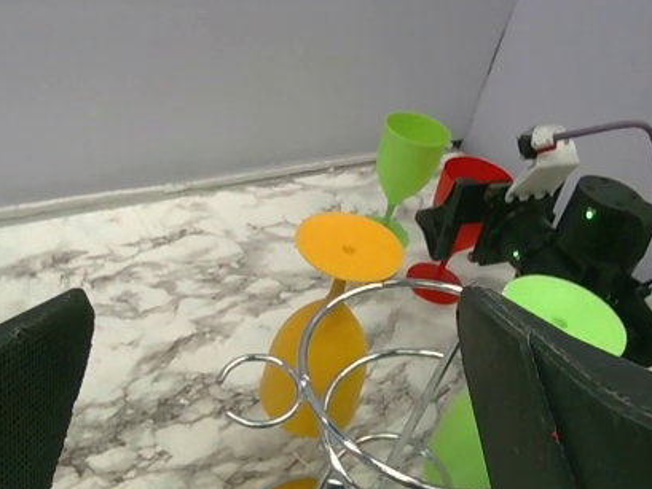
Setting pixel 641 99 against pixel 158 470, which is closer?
pixel 158 470

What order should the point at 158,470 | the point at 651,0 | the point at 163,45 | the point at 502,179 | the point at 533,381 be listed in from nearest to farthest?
the point at 533,381
the point at 158,470
the point at 502,179
the point at 163,45
the point at 651,0

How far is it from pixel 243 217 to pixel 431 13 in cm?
41.5

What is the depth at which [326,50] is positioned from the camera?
2.798 feet

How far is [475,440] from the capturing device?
41.8 cm

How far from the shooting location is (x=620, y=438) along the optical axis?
78 millimetres

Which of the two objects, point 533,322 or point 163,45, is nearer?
point 533,322

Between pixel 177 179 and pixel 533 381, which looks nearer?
pixel 533 381

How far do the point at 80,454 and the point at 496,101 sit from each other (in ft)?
2.810

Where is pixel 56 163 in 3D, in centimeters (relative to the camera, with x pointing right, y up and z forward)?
(-32.6, 9.8, 74.0)

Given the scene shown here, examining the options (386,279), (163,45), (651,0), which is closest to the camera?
(386,279)

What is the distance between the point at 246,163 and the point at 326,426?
636mm

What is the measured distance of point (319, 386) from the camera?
46.2cm

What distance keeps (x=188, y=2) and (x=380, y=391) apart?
481 mm

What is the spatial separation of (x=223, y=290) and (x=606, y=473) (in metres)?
0.643

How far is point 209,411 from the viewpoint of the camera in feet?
1.902

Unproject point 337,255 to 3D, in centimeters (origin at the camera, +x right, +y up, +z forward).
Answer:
(0.7, -0.7, 41.7)

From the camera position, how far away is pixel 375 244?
1.423 feet

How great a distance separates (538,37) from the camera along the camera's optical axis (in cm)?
97.8

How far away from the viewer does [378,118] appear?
3.276 ft

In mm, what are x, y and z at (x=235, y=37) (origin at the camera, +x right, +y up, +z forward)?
(-113, 258, 765)

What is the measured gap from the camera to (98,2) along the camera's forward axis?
2.124 ft

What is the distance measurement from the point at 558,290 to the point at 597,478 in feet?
1.097
